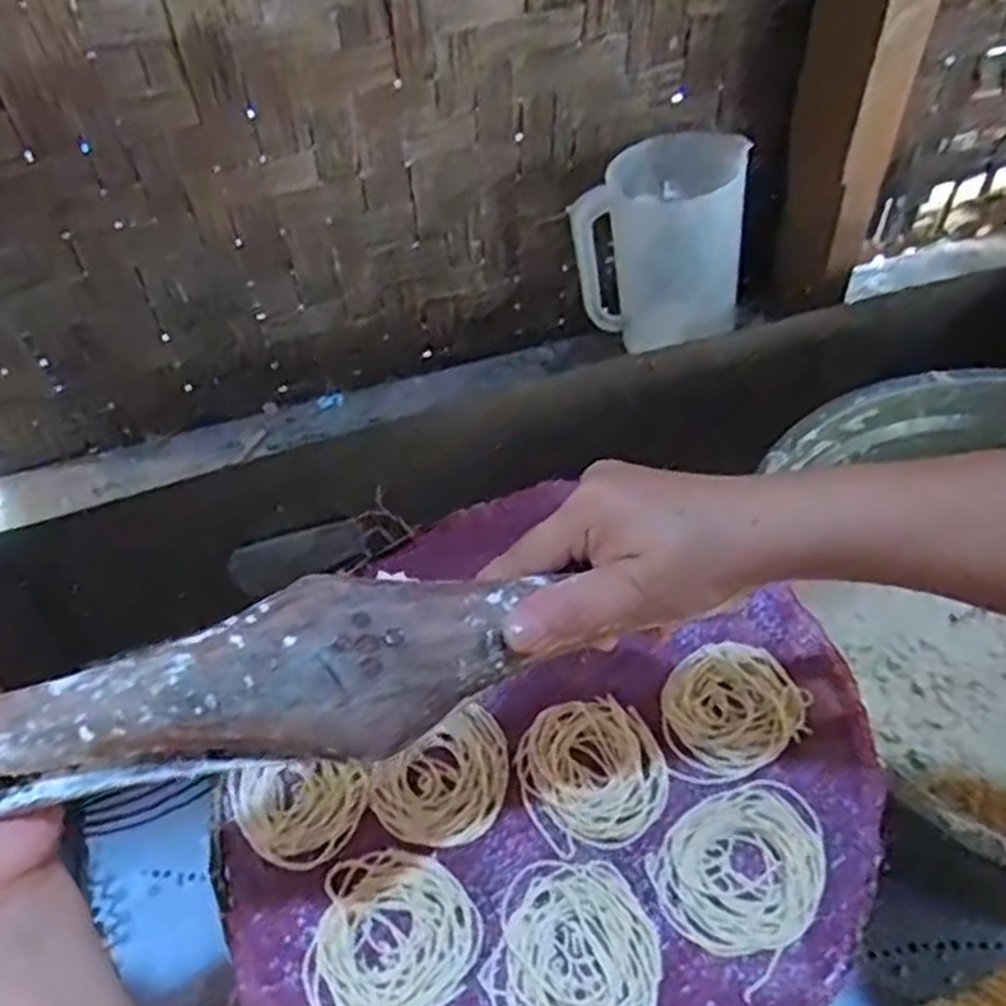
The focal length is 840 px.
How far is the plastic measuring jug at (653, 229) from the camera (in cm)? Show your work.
Edge pixels: (660, 134), (658, 349)
Actual size ≈ 18.8 cm
Size in pixels = √((660 - 658)² + (349 - 134)²) = 215 px
Depth = focal length · actual size / size in pixels = 840 · 18.8 / 215 = 73.5 cm
